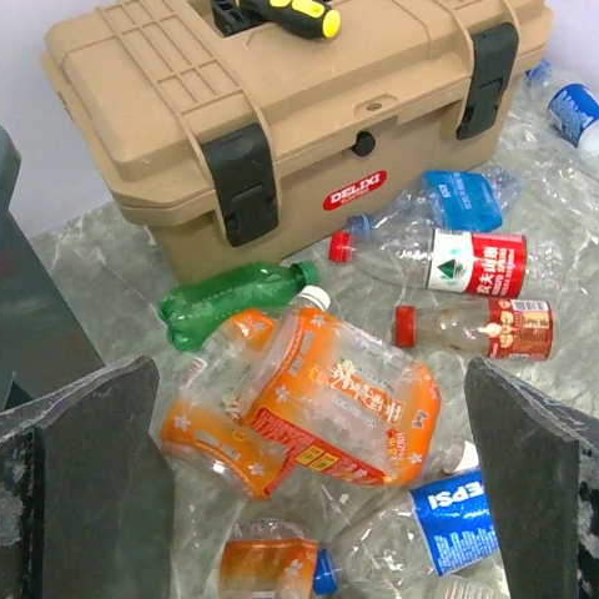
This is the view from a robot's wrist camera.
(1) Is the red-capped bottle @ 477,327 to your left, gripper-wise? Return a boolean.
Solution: false
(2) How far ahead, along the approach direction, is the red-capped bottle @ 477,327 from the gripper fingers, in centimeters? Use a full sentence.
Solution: To be level with the red-capped bottle @ 477,327, the gripper must still advance 21.1 cm.
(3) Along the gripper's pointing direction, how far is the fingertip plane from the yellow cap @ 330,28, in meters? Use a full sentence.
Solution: In the pointing direction, the distance still to close between the jaws and the yellow cap @ 330,28 is 0.362 m.
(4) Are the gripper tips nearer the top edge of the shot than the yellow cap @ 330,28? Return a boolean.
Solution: False.
